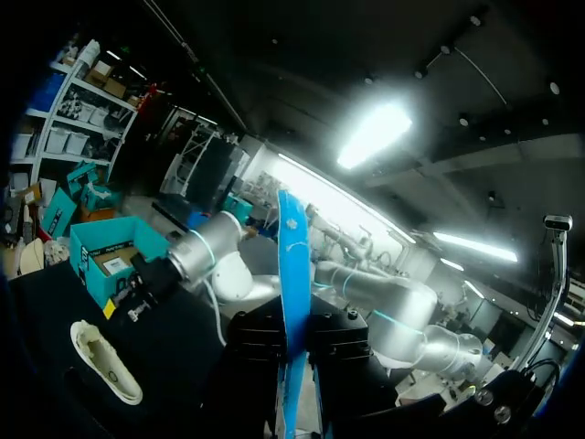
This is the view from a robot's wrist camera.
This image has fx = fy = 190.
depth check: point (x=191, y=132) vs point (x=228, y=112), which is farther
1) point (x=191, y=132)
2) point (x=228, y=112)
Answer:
2) point (x=228, y=112)
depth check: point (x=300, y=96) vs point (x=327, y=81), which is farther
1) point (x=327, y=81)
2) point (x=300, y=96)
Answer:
2) point (x=300, y=96)
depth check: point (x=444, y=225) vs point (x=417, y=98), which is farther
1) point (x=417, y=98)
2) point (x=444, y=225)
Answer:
2) point (x=444, y=225)
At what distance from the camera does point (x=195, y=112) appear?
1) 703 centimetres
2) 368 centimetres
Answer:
2) 368 centimetres
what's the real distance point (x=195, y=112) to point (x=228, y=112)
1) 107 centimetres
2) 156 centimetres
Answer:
1) 107 centimetres
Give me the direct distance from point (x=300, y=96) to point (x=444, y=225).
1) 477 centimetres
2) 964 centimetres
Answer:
1) 477 centimetres
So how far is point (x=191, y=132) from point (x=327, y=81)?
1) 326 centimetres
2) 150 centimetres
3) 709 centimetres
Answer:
1) 326 centimetres
